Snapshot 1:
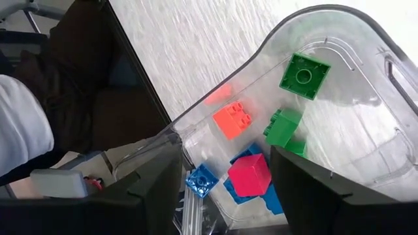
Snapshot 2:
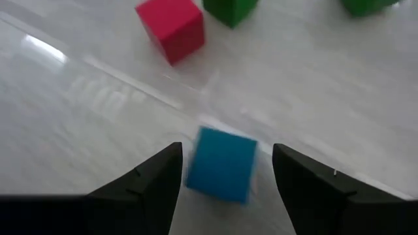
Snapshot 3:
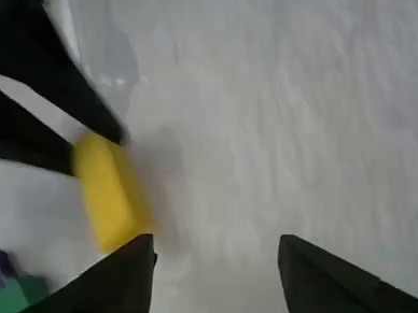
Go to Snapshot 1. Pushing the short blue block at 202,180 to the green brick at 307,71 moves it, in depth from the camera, closer
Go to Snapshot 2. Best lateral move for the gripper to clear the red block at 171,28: right.
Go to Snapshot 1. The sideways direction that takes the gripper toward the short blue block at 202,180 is left.
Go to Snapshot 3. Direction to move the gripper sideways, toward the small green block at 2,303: left.
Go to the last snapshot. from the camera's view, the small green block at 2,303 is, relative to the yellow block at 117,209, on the left.
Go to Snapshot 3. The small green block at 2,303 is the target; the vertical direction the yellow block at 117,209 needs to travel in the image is down.
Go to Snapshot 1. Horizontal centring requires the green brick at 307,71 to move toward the left.
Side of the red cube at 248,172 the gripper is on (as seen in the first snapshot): left
